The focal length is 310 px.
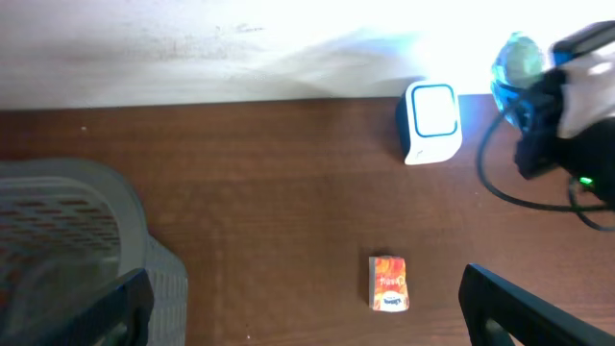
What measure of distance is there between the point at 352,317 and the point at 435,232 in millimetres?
197

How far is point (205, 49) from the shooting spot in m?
0.457

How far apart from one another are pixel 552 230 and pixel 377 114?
1.194 ft

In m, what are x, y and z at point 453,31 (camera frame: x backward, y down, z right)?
(-0.458, -0.211, 0.214)

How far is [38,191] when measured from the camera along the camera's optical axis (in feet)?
0.807

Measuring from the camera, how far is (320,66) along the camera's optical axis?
51.2 cm

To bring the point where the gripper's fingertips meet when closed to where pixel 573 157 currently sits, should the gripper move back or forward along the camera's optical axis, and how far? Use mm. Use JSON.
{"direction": "forward", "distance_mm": 181}

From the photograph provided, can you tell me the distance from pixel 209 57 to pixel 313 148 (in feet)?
0.744

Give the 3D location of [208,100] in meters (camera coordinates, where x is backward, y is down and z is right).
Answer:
(-0.580, -0.137, -0.187)

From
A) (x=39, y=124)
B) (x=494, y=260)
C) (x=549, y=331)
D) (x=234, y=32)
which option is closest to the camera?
(x=549, y=331)

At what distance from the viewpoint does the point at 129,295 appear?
83 millimetres

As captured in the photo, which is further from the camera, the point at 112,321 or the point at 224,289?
the point at 224,289

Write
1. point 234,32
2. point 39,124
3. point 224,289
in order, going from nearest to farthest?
1. point 234,32
2. point 224,289
3. point 39,124

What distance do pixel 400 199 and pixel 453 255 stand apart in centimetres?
12.3

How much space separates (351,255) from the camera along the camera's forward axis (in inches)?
19.72

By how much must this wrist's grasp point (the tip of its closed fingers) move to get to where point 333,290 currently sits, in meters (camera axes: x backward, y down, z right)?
(-0.385, 0.147, 0.040)

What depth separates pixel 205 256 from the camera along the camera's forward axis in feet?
1.601

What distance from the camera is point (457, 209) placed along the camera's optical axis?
53.9 cm

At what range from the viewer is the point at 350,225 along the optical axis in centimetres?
51.8

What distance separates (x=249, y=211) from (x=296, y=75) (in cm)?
24.3

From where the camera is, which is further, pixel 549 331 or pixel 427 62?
pixel 427 62

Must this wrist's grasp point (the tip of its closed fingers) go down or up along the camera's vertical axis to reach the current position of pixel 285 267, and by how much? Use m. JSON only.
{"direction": "down", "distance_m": 0.113}

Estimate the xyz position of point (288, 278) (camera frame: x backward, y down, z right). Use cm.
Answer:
(-48.4, 16.2, -3.1)

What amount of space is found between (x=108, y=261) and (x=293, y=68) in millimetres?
411

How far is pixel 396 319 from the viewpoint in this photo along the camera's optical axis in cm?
47.1

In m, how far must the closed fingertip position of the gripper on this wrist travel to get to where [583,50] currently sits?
0.286
